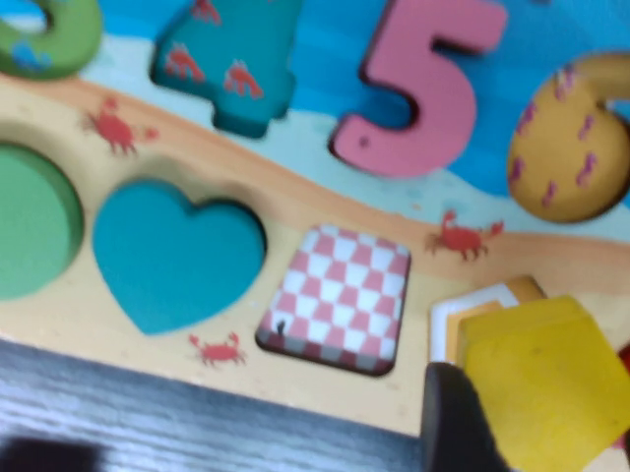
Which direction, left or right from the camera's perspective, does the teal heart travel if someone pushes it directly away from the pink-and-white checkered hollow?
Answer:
Left
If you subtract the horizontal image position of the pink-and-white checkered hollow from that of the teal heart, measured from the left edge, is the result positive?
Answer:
No
